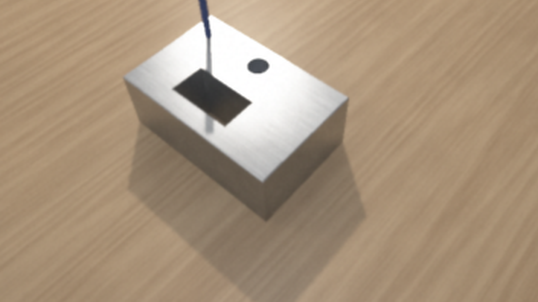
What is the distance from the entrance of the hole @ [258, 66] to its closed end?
Around 12 mm
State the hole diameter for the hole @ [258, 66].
Around 13 mm
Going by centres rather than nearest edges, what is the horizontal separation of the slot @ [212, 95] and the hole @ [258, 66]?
Around 31 mm
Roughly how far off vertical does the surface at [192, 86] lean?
Around 0 deg
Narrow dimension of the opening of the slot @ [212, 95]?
Around 21 mm
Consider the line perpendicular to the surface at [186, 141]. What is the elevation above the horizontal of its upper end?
Around 0 deg
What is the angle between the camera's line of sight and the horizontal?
Around 55 deg
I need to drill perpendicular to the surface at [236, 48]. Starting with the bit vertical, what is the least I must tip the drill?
Around 0 deg
